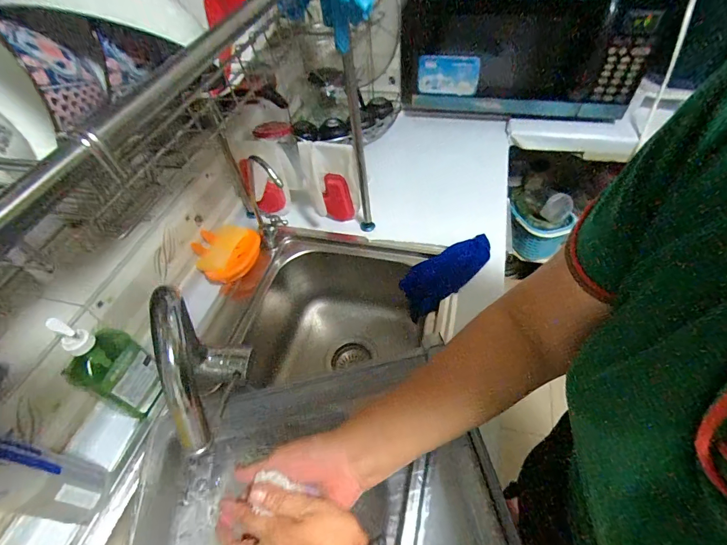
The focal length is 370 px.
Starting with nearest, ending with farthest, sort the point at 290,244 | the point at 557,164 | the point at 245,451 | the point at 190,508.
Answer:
1. the point at 190,508
2. the point at 245,451
3. the point at 290,244
4. the point at 557,164

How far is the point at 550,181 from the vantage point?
3.778ft

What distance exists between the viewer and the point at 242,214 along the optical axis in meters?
0.809

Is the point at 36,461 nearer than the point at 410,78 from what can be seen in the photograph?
Yes

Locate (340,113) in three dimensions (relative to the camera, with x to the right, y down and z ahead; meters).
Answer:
(-0.068, -0.459, 1.065)

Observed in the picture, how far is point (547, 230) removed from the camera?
1119 millimetres

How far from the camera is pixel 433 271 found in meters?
0.680

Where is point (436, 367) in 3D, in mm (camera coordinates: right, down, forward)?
(75, 97, 377)

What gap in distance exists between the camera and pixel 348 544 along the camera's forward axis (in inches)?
12.03

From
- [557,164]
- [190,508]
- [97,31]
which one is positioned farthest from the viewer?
[557,164]

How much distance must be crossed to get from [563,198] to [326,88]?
2.440ft

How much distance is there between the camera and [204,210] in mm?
721

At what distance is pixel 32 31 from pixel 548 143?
3.114 feet

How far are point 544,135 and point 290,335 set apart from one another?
77.4 centimetres

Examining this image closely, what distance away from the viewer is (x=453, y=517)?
1.441ft

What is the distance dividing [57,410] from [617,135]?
3.887ft

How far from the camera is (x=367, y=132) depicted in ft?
3.077

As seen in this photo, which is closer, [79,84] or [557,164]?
[79,84]

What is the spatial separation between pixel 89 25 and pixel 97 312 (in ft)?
1.262

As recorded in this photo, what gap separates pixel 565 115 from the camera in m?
0.877

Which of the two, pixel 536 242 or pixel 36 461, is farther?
pixel 536 242

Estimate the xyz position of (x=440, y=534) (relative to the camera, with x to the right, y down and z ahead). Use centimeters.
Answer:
(8.9, 30.3, 42.7)

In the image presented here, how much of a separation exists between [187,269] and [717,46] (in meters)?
1.154
